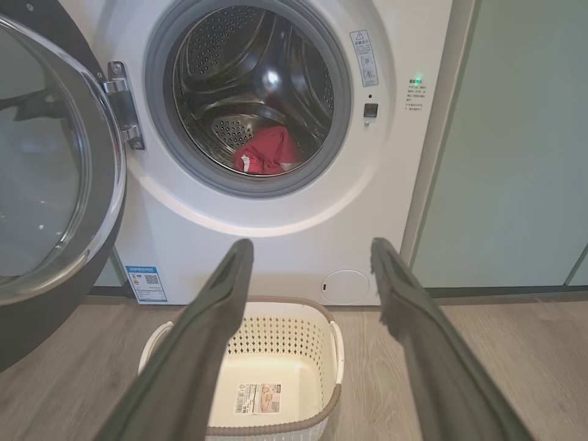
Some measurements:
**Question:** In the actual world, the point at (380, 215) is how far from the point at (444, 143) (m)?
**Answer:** Around 0.179m, point to point.

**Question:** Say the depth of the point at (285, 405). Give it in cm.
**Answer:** About 56.7cm.

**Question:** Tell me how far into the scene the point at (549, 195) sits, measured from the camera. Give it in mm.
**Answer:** Its depth is about 563mm.

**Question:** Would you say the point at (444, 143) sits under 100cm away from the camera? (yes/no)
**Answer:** Yes.

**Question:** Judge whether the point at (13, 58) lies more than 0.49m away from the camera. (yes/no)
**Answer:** No.

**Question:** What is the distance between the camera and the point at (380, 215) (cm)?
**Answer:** Close to 59.2cm.

